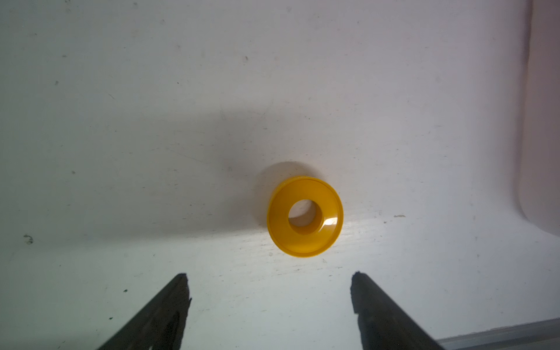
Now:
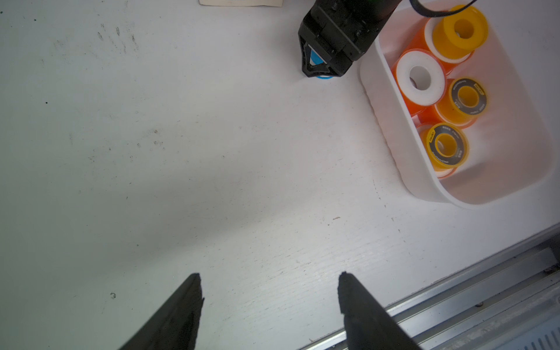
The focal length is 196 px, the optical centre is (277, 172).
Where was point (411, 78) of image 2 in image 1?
out of view
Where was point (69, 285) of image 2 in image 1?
out of view
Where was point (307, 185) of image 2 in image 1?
[374, 154]
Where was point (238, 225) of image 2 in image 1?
[247, 186]
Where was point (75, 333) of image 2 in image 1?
out of view
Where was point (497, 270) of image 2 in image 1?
out of view
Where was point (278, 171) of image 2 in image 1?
[335, 115]
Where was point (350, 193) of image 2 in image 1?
[433, 185]
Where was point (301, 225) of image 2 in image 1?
[345, 213]
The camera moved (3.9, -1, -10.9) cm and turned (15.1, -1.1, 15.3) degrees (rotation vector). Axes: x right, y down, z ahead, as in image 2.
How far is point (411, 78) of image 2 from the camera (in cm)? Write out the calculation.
Match in image 1: out of view, so can't triangulate
Depth by eye ≈ 26.2 cm
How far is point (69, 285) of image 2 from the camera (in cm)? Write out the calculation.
Match in image 1: out of view, so can't triangulate
Depth by eye ≈ 23.2 cm
